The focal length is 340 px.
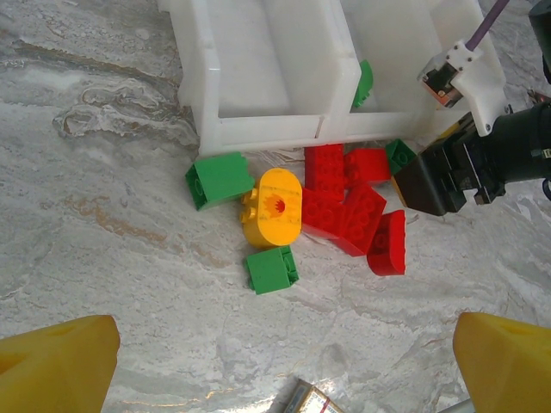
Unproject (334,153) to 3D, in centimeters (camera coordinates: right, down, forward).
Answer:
(5.2, -5.0, 31.9)

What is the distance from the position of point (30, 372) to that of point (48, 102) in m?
0.23

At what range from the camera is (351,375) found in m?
0.30

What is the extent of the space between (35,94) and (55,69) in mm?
25

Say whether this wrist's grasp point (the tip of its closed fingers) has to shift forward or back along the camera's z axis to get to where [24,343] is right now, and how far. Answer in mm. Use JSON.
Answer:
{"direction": "back", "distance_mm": 20}

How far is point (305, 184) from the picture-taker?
31.7 centimetres

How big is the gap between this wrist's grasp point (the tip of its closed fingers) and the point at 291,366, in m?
0.21

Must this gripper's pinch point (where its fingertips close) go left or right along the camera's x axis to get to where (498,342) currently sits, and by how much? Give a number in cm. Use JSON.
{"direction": "right", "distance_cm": 4.8}

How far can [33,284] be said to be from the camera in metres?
0.21

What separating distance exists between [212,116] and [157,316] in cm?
14.7

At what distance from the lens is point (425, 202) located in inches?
12.08

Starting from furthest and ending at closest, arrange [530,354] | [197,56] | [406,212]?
1. [406,212]
2. [197,56]
3. [530,354]

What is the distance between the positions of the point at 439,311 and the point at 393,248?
0.11 m

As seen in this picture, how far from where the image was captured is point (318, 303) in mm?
301

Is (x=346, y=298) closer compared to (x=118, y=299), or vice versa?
(x=118, y=299)

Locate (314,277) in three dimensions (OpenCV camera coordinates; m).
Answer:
(0.032, 0.063, 0.304)

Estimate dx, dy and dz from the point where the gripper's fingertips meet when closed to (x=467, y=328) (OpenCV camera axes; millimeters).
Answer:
(47, -4, -6)

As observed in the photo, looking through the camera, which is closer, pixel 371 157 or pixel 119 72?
pixel 119 72

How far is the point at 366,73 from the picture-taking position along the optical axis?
37.3cm

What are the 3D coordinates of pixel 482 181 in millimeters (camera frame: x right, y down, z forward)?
(164, -20, 271)

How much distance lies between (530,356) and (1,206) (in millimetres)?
270

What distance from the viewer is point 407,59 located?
13.77 inches

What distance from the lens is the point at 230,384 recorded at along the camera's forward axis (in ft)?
0.82

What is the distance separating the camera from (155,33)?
0.29 meters

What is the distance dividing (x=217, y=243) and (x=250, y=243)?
1.10 inches

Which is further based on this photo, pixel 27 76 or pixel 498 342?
pixel 27 76

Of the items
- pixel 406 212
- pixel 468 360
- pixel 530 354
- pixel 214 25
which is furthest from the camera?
pixel 406 212
